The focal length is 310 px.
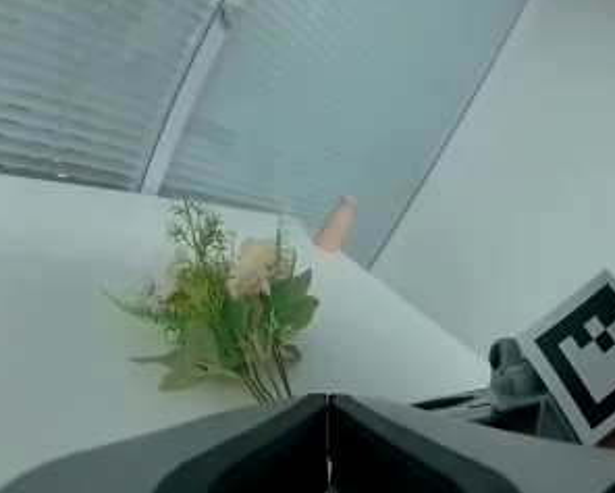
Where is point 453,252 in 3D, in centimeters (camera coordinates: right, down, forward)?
(60.9, 2.7, 122.7)

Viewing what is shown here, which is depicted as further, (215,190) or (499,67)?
(499,67)

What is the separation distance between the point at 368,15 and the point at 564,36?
3.423 feet

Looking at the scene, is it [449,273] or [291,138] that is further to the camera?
[449,273]

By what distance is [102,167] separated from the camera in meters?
0.469

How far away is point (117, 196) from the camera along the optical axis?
45.3 centimetres

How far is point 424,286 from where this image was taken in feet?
4.250

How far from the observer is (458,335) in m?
1.226

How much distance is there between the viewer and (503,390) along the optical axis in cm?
15.4

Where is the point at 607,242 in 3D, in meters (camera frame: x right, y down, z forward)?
(1.142, -0.012, 0.909)

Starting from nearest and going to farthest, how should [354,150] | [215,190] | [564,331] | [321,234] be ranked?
[564,331] < [215,190] < [321,234] < [354,150]

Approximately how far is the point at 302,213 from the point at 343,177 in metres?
0.168

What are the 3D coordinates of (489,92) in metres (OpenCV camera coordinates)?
(0.756, -0.647, 1.114)

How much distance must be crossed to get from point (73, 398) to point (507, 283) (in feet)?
4.423

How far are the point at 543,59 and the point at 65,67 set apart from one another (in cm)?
155.8

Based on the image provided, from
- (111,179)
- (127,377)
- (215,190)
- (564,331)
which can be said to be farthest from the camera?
(215,190)

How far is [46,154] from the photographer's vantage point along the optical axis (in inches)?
15.60

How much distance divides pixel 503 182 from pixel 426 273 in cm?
49.7

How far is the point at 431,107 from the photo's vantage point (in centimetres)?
98.8

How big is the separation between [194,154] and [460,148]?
108.2cm

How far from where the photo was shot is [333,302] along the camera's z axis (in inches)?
21.05

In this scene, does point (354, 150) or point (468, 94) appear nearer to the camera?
point (354, 150)

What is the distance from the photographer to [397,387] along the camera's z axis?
40.1 cm
